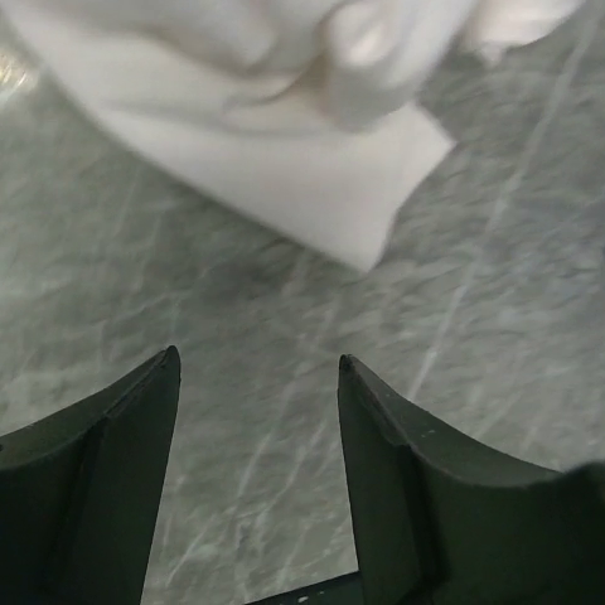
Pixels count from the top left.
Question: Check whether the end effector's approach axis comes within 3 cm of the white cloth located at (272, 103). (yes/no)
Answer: Yes.

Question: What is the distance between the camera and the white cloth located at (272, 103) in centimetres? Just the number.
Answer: 22

